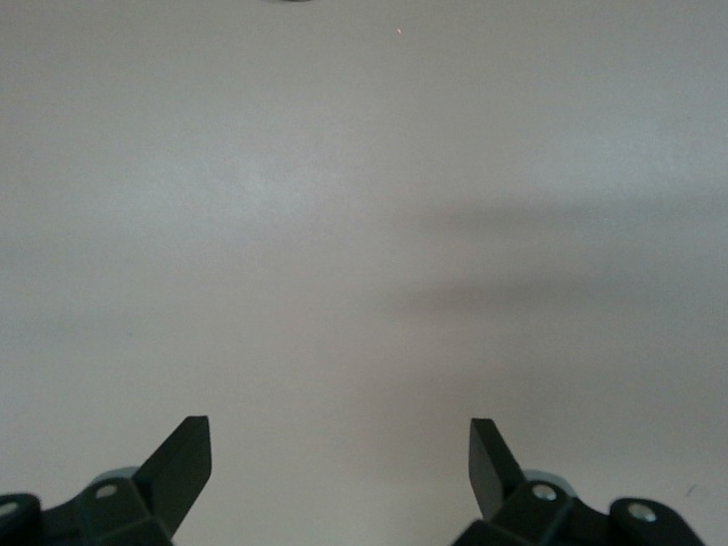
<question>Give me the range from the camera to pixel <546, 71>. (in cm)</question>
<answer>48.8 cm.</answer>
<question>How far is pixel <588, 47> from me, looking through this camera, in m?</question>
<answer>0.482 m.</answer>
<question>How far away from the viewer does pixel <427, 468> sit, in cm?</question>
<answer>58.1 cm.</answer>
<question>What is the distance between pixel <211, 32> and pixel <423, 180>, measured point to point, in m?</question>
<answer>0.295 m.</answer>
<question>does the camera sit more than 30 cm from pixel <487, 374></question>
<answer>Yes.</answer>
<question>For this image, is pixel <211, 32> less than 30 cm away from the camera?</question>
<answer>No.</answer>
